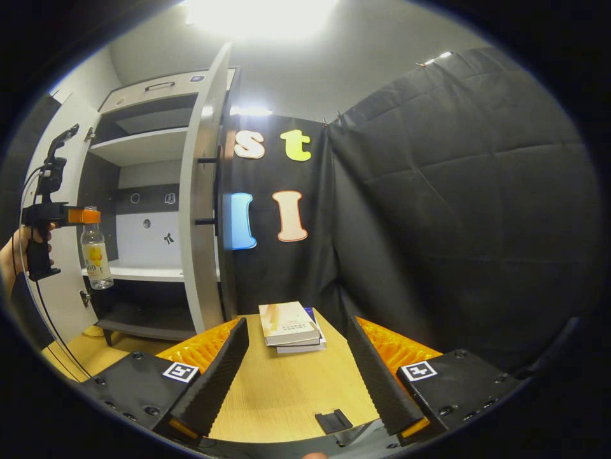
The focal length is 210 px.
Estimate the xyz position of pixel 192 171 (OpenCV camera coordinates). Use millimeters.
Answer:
(-148, -88, 228)

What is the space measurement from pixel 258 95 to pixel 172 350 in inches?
71.64

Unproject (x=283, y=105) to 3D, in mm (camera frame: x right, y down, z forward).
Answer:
(-165, -1138, 1356)

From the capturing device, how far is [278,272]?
3.556ft

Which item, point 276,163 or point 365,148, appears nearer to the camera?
point 365,148

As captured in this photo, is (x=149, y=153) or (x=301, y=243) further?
(x=301, y=243)

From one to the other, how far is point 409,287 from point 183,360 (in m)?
0.886

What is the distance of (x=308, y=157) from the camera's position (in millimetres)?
1279

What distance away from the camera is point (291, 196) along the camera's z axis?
1.166 meters

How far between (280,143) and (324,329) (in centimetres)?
122.7

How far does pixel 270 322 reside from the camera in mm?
653

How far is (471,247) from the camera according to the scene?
52.6 cm

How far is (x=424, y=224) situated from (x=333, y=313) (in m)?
0.822

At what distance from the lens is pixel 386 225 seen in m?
0.898

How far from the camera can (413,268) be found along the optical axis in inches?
29.78

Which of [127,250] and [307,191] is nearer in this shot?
[127,250]

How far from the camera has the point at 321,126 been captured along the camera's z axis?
1376 millimetres
